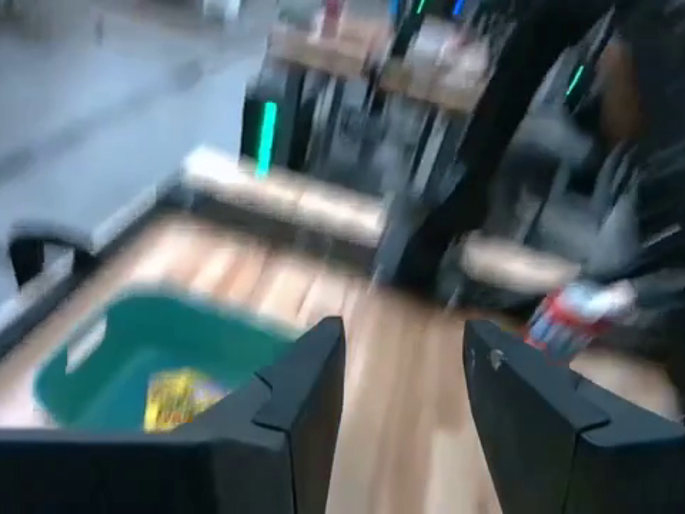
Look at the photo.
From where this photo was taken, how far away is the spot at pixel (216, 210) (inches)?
Approximately 26.7 inches.
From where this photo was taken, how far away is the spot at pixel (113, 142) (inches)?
Approximately 101.3 inches.
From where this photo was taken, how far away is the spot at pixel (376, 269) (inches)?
Approximately 25.1 inches.
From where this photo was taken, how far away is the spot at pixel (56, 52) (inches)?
Approximately 132.4 inches.
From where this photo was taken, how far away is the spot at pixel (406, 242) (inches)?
Approximately 25.8 inches.
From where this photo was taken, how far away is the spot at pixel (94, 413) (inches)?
Approximately 16.2 inches.
